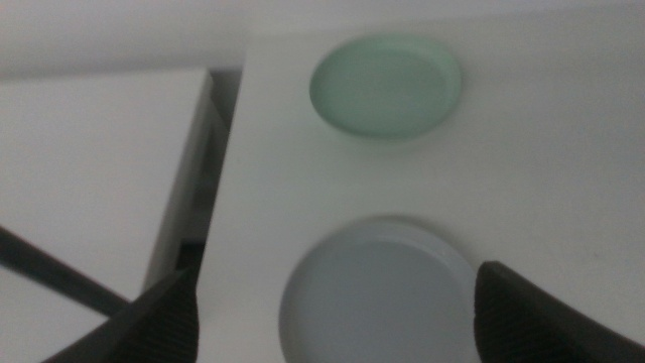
The point at x=569, y=205 and the point at x=406, y=125 differ in depth, and the closer of them is the point at x=569, y=205.
The camera depth at the point at x=377, y=92 is 0.557 m.
Measured point to point, the point at x=519, y=325 and the point at x=540, y=330 are 0.008 m apart.
The point at x=250, y=151 sits 0.543 m from the camera.
From where the picture was taken, the point at x=229, y=165 is about 0.537 m away.
